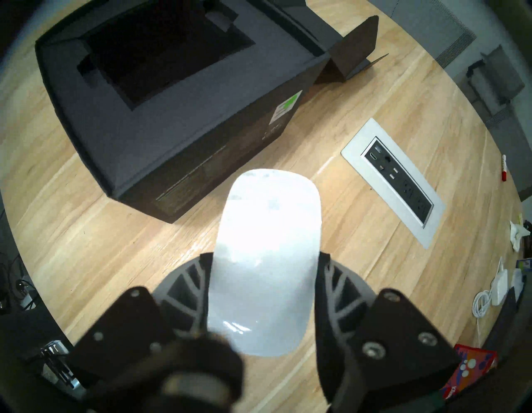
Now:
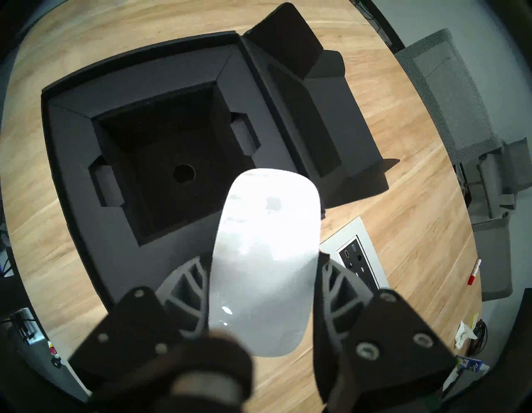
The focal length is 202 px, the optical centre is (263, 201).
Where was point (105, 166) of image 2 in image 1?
[92, 70]
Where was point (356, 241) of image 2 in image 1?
[378, 143]
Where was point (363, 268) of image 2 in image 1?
[396, 169]
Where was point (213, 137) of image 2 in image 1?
[193, 51]
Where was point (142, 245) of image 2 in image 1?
[135, 108]
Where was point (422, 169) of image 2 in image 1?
[415, 71]
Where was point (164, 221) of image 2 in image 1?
hidden
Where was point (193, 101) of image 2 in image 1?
[166, 10]
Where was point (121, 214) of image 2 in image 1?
[110, 88]
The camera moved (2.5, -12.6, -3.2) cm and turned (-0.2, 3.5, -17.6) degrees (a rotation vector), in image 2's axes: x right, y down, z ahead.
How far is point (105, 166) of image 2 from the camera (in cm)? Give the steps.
Same point in image 1: (92, 70)
Lens distortion: too large to triangulate
Depth: about 16.5 cm
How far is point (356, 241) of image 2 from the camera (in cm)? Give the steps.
Same point in image 1: (378, 143)
Lens distortion: too large to triangulate
Depth: about 40.5 cm
